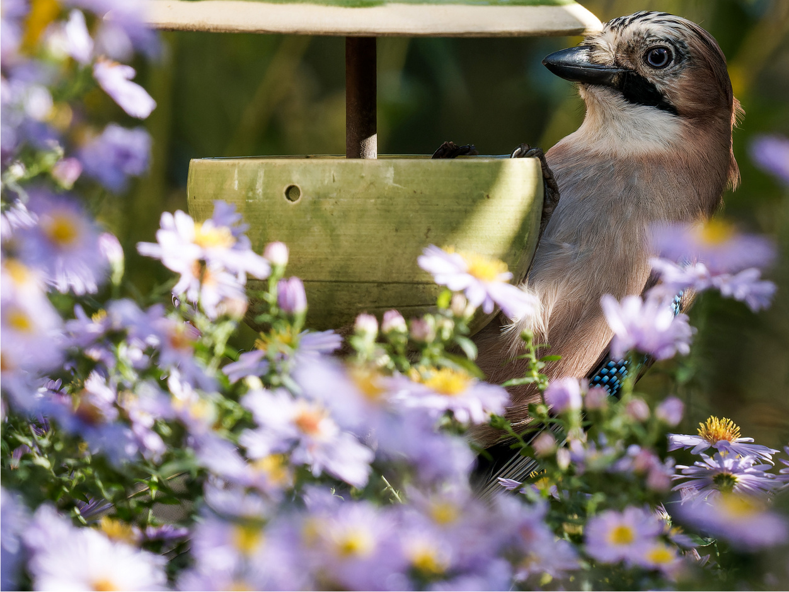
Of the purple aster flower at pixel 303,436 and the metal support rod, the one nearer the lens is the purple aster flower.
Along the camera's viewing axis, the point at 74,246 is 42 cm out.
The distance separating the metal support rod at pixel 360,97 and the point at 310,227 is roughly 8 cm.
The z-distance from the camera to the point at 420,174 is 52 cm.
